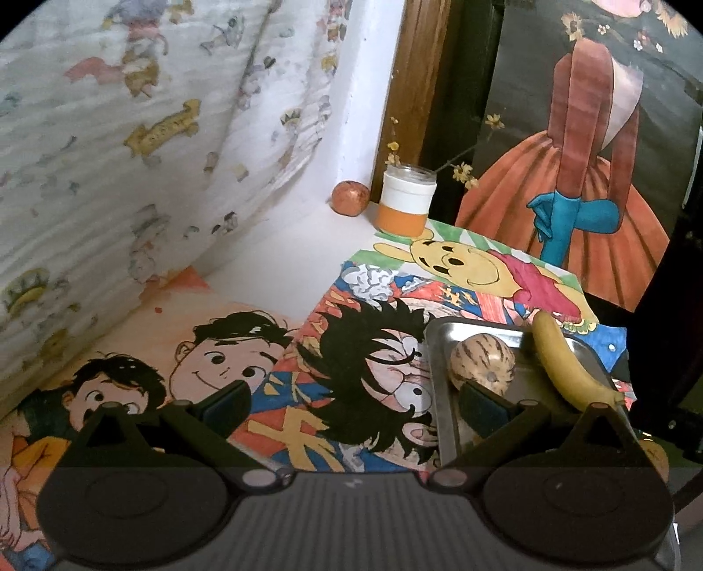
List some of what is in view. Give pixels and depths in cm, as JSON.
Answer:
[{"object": "patterned cloth", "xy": [132, 154], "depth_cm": 15.7}, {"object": "coloured drawings", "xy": [360, 374], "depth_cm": 24.5}, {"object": "desk", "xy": [281, 272], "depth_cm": 35.1}, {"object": "metal tray", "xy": [435, 378], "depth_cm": 23.9}]

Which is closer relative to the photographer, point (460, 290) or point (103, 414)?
point (103, 414)

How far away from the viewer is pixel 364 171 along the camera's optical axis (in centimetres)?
57.2

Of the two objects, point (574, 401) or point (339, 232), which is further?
point (339, 232)

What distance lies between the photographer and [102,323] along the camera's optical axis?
0.600 ft

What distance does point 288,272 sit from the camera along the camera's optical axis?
354 mm

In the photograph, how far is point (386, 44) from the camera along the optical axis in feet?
1.441

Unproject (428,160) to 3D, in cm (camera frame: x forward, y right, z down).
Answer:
(64.7, 16.2, -30.7)

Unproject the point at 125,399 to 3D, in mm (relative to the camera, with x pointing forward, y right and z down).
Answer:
(175, -156, 66)

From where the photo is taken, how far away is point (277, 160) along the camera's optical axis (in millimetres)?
327

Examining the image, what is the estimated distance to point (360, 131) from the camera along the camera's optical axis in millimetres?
536

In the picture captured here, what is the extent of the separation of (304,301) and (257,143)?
16.8cm

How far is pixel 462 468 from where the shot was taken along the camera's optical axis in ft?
0.204

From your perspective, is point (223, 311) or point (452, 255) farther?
point (452, 255)

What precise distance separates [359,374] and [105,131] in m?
0.245

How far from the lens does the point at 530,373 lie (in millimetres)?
270

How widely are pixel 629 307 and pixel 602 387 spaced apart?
2.388 ft

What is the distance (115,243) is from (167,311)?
8.9 cm
